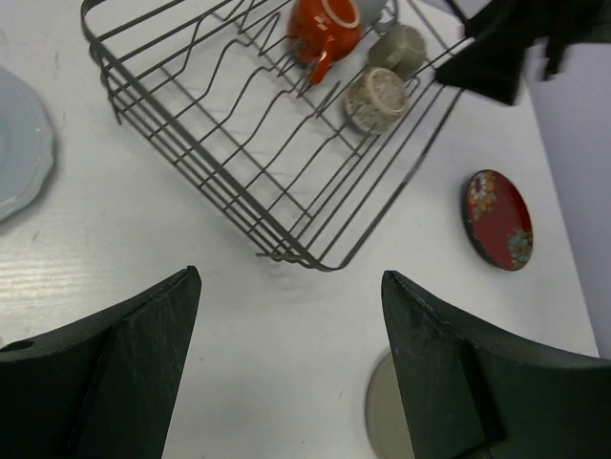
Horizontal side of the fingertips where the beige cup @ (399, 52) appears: right
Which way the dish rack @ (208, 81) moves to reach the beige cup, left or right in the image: right.
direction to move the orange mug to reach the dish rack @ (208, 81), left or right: left
